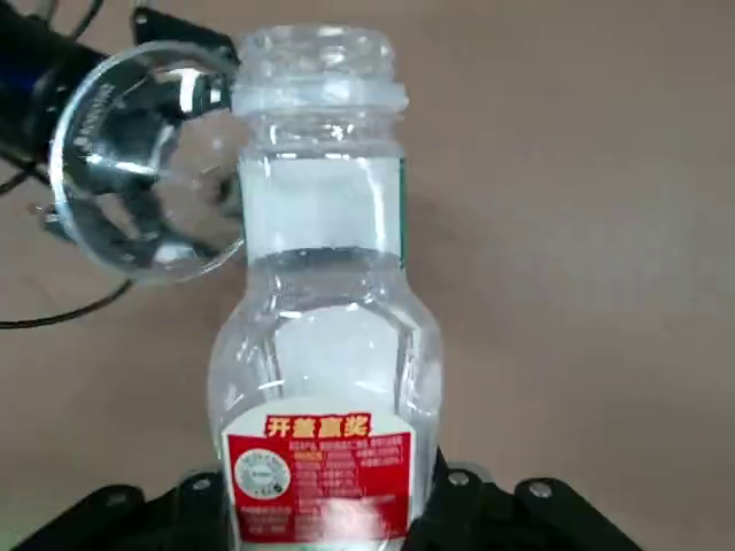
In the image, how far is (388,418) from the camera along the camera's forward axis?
9.4cm

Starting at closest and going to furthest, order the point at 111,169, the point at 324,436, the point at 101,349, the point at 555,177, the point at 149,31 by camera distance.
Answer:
the point at 324,436, the point at 111,169, the point at 149,31, the point at 555,177, the point at 101,349

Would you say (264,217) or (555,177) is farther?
(555,177)

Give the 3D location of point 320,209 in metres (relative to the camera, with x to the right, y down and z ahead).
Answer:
(-0.011, -0.016, 0.102)

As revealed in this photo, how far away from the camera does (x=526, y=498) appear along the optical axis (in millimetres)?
99

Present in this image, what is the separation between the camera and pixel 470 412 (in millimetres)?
564

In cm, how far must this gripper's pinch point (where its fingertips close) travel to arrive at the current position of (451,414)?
44.3

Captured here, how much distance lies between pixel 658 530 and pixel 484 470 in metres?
0.22

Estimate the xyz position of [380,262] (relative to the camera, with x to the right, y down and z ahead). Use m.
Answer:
(0.003, -0.004, 0.104)

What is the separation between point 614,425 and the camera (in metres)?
0.55

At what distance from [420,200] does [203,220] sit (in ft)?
1.21

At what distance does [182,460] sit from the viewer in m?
0.60

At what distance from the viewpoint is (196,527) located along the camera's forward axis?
0.08 meters

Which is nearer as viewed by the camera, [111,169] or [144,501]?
[144,501]

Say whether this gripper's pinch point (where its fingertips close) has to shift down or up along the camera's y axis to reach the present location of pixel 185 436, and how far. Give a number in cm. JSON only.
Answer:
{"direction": "down", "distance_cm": 16.0}

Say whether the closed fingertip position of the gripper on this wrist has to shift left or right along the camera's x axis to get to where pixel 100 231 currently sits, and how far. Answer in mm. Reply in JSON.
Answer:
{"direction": "left", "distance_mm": 128}

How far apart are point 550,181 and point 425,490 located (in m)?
0.52

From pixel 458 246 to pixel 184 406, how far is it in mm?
422

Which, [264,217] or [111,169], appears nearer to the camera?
[264,217]

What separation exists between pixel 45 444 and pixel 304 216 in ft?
2.34

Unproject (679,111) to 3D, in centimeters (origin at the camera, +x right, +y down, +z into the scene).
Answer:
(37.9, -20.2, 53.8)

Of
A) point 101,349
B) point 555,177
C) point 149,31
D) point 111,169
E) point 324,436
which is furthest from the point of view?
point 101,349

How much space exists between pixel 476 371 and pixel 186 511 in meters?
0.50

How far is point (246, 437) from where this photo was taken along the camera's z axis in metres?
0.09

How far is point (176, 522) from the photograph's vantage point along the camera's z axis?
3.23 inches

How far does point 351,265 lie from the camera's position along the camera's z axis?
0.10m

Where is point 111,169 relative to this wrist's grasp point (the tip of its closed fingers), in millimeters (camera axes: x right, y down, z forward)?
(-124, -111, 72)
